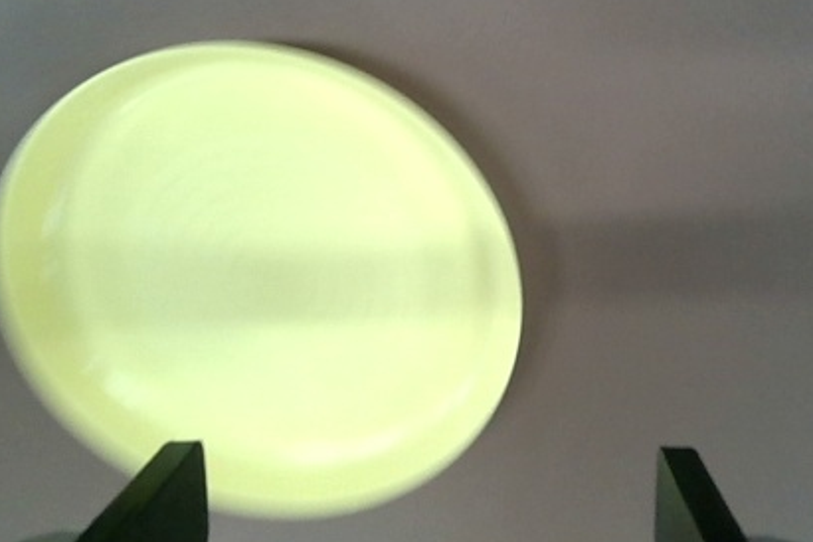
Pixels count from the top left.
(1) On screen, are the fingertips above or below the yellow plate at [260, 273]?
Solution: The fingertips appear below the yellow plate at [260, 273] in the photo.
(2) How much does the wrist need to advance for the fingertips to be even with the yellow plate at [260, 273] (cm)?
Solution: Around 12.0 centimeters forward.
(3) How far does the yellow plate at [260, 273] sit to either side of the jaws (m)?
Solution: Best guess: 0.072 meters left.
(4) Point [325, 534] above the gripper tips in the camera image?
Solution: No.
